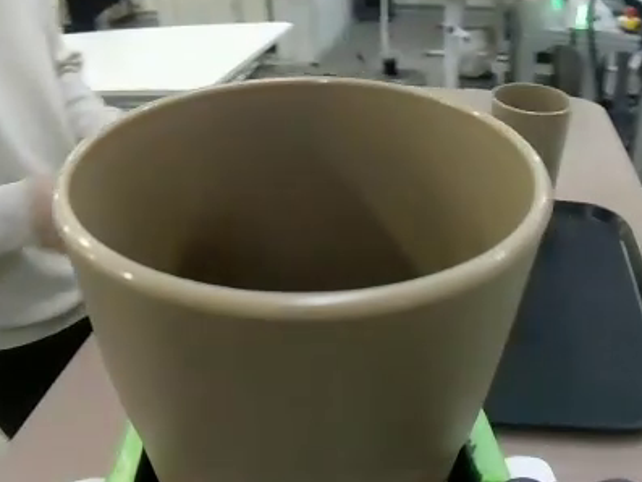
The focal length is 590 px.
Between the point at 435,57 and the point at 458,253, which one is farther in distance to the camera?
the point at 435,57

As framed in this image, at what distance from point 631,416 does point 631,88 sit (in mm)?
2323

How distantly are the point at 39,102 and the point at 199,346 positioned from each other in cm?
70.2

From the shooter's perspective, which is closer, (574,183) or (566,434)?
(566,434)

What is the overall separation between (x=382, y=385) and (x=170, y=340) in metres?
0.027

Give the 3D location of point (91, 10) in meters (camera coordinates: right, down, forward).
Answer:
(-1.606, -1.626, 3.687)

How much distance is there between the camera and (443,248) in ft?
0.391

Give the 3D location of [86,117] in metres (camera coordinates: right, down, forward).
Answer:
(-0.313, -0.165, 0.729)

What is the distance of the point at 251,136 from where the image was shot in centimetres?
12.0

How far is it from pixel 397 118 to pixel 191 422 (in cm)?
7.1

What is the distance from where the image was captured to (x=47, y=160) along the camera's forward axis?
66.8 centimetres

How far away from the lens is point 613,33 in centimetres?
197.7

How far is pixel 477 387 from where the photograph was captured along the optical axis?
8.8 centimetres

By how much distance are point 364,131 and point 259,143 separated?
2.2 centimetres

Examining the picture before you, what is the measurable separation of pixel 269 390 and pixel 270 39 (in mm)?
1491

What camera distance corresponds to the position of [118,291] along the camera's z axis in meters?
0.068

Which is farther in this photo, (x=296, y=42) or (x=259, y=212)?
(x=296, y=42)

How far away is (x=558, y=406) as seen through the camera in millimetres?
446

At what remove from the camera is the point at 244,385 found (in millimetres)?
70

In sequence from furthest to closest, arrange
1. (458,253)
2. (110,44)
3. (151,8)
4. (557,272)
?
(151,8) > (110,44) > (557,272) > (458,253)

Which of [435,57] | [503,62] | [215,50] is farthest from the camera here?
[435,57]

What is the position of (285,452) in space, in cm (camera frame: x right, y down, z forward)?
(-0.5, 2.9, 7.8)

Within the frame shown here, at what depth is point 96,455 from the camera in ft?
1.403
